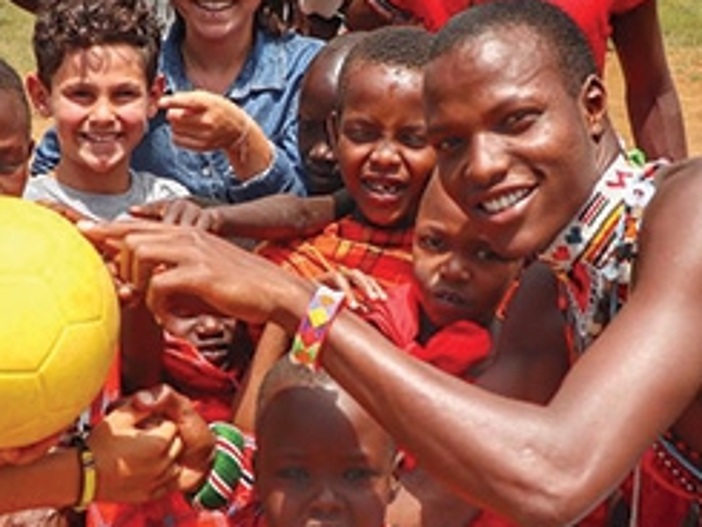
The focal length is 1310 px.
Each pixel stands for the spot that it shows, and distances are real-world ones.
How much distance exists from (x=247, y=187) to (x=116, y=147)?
39cm

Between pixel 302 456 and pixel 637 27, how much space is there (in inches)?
90.7

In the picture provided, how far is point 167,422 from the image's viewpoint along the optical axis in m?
2.30

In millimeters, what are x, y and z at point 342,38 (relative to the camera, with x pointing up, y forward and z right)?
(615, 3595, -25)

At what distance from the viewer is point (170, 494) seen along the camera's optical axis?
97.0 inches

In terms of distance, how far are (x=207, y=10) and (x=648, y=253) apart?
1739 millimetres

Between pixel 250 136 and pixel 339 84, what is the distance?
9.9 inches

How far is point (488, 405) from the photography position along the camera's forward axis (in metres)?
1.92

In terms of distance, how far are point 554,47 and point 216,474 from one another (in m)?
1.03

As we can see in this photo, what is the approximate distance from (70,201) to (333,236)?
64cm

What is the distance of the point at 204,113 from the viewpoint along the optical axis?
9.99ft

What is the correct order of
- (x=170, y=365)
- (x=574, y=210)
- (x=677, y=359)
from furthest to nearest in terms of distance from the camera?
1. (x=170, y=365)
2. (x=574, y=210)
3. (x=677, y=359)

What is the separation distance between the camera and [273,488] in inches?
93.3

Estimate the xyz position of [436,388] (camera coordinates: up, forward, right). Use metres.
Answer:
(-0.18, 1.94, 0.13)

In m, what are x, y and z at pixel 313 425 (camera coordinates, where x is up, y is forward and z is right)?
(-0.29, 2.32, -0.07)

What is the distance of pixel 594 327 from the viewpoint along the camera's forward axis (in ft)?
7.88

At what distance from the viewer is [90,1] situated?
3.17 m

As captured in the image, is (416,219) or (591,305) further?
(416,219)

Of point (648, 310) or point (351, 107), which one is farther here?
point (351, 107)

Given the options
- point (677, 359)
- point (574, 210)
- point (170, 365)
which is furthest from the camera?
point (170, 365)

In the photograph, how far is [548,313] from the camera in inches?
107

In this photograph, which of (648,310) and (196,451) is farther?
(196,451)

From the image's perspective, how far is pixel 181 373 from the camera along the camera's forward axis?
2.89 m
